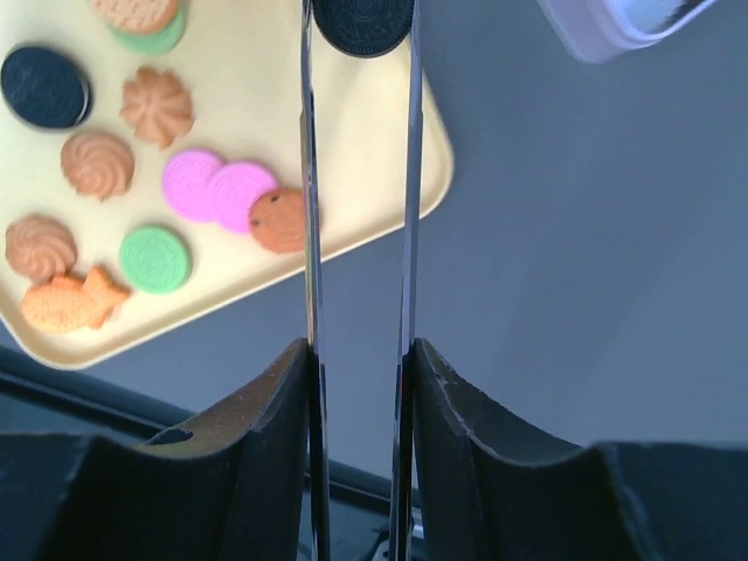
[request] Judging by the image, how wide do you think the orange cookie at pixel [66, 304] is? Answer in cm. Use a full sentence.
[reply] From the image, the width of the orange cookie at pixel [66, 304] is estimated at 3.5 cm.
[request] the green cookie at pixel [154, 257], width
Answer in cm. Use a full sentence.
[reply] Width-wise, the green cookie at pixel [154, 257] comes in at 4.4 cm.
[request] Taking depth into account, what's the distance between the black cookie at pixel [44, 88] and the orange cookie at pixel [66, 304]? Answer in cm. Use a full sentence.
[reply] The vector from the black cookie at pixel [44, 88] to the orange cookie at pixel [66, 304] has a length of 12.7 cm.
